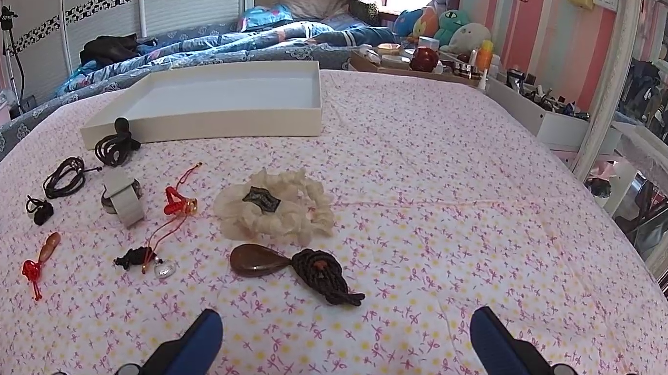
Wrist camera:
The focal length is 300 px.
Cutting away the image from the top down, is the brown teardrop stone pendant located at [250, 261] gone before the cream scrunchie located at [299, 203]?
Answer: no
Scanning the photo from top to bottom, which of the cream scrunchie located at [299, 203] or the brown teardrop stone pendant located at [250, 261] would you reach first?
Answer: the cream scrunchie
